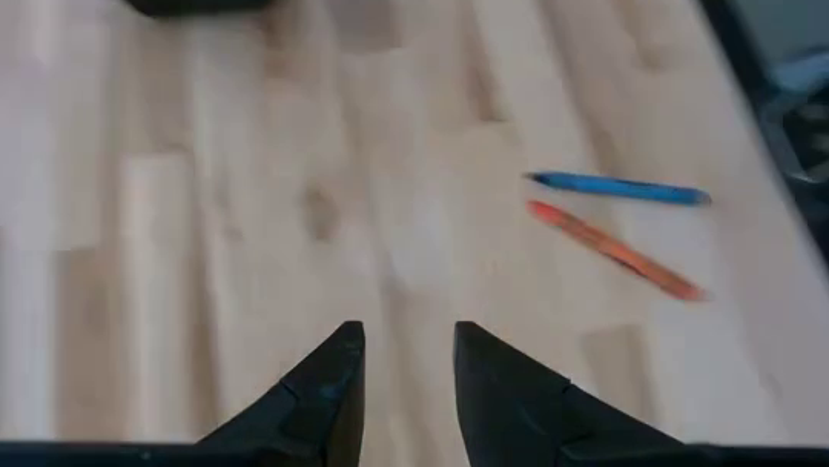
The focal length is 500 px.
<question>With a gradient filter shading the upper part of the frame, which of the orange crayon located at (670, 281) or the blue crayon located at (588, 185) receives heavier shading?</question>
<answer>The blue crayon</answer>
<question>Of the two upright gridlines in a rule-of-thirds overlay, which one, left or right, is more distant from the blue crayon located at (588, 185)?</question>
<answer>Left</answer>
